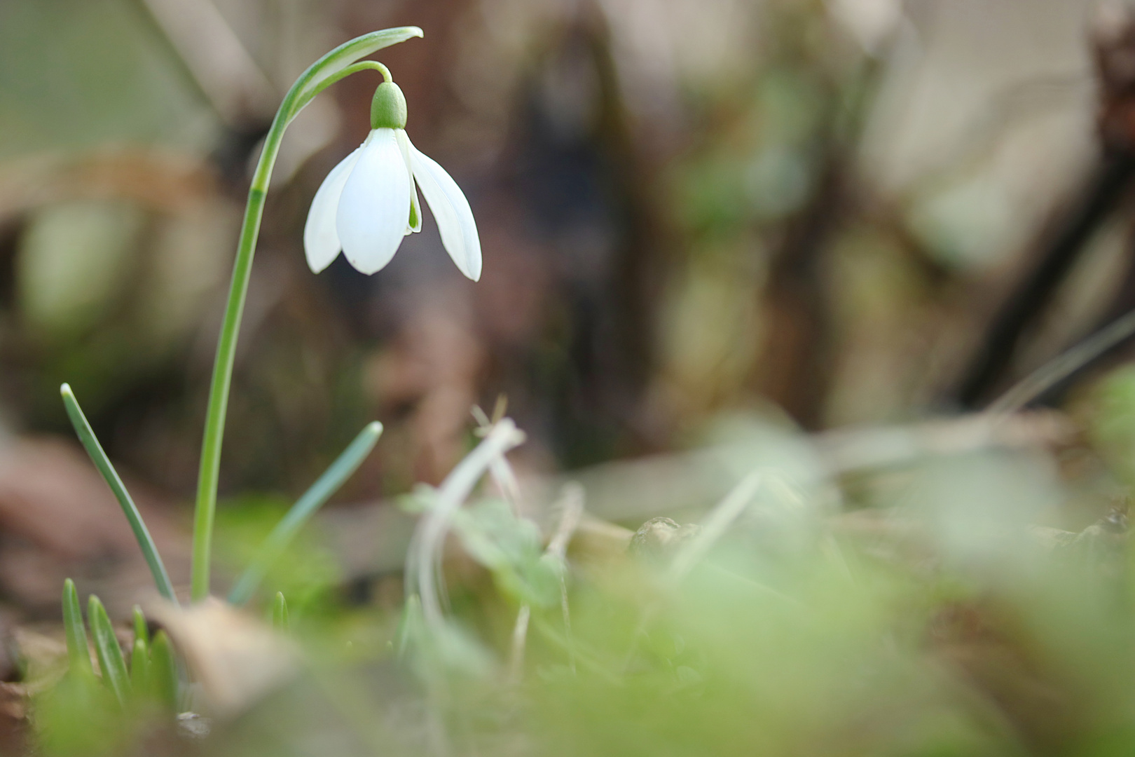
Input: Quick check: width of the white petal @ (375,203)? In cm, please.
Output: 1.1cm
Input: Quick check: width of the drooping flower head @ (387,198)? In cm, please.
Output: 2.8cm
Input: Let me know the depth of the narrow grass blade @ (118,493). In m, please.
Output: 0.170m
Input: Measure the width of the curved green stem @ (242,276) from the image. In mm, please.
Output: 3mm
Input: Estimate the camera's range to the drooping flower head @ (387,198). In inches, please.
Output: 6.2in
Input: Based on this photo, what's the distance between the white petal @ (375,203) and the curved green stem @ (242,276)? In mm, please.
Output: 27mm
